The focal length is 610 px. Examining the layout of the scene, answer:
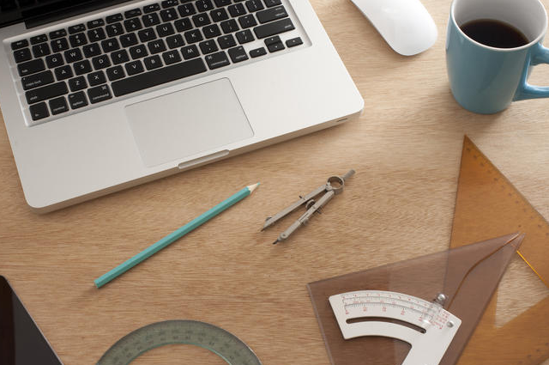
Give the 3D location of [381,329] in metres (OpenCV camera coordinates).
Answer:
(0.13, 0.18, 0.74)

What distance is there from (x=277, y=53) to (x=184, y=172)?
227 millimetres

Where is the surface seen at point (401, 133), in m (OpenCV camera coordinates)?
(0.18, -0.07, 0.89)

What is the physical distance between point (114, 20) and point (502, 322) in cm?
69

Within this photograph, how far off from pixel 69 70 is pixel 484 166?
607mm

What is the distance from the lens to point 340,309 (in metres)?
0.75

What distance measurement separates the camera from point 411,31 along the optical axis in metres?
0.94

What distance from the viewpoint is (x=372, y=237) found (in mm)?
810

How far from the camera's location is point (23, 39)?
903 millimetres

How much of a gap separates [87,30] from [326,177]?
424 mm

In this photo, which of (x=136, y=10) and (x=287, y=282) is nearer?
(x=287, y=282)

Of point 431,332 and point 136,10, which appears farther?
point 136,10

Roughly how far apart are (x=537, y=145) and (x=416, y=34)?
0.24 m

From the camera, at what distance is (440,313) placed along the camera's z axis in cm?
75

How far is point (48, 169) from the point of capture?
0.81m

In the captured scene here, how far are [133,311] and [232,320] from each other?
124 millimetres

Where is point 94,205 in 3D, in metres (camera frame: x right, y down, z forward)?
(-0.24, 0.03, 0.82)

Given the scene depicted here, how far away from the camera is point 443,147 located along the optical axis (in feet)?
2.88

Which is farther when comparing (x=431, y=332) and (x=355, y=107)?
(x=355, y=107)

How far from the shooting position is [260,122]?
86cm

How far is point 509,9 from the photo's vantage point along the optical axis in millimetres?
845
